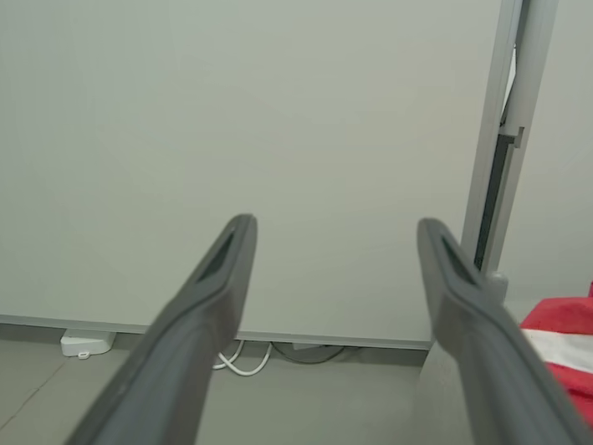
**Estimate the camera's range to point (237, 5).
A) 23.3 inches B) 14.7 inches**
A) 23.3 inches

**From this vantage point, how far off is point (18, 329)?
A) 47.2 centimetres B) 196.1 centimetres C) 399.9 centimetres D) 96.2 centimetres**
D) 96.2 centimetres

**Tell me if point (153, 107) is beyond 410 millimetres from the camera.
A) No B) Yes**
B) Yes

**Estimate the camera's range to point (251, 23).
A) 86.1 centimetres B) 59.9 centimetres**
B) 59.9 centimetres

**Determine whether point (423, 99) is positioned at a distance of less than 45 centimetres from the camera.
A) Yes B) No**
B) No

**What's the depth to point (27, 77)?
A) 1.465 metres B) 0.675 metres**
B) 0.675 metres

